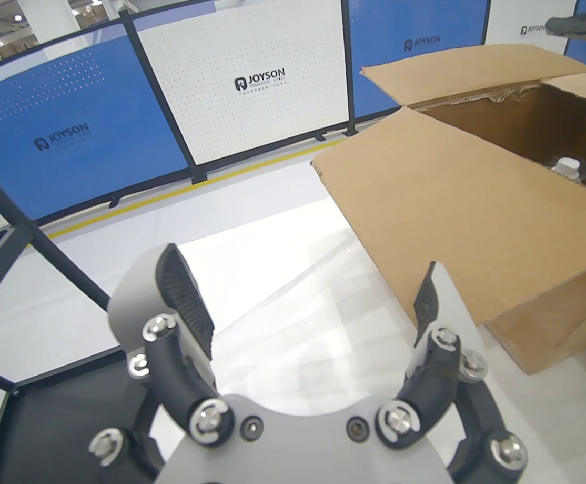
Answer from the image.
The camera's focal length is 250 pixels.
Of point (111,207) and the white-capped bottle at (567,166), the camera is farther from point (111,207).
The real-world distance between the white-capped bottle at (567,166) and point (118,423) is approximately 0.34 m.
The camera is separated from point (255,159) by 2.40 m.
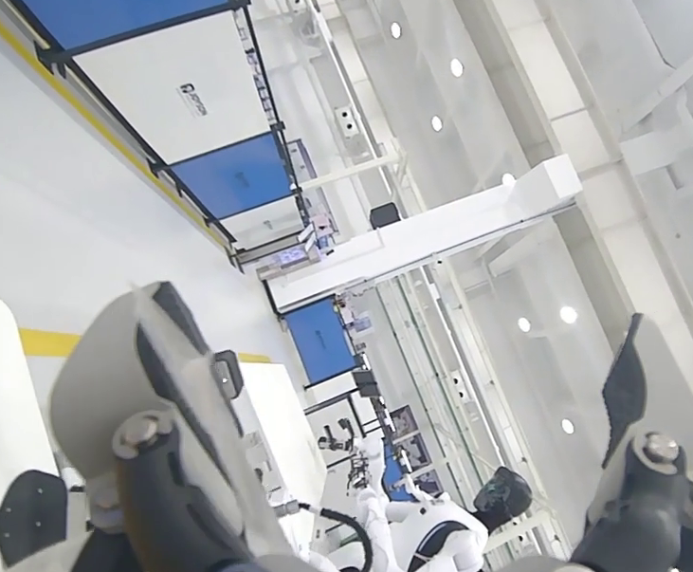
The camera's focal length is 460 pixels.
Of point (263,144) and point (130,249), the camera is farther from point (263,144).
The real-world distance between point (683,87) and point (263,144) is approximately 4.14 m.
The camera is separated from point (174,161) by 3.83 m.
